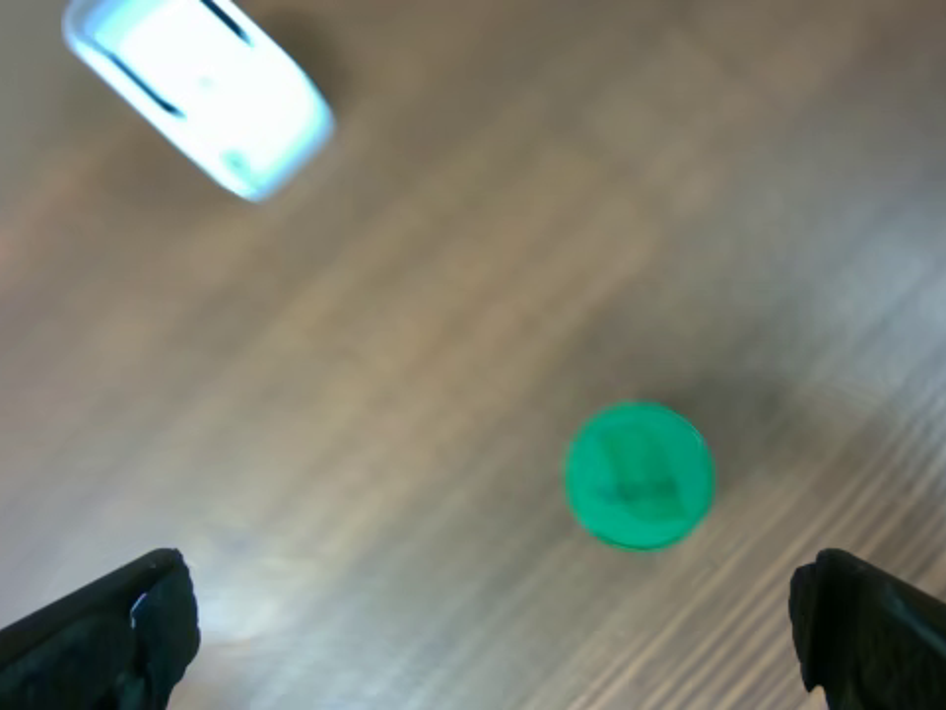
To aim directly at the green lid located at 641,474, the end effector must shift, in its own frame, down.
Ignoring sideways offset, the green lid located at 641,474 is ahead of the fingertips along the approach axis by 0.130 meters.
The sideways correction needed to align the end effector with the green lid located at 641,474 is 0.053 meters right.
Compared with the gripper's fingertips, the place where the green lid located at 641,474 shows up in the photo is higher.
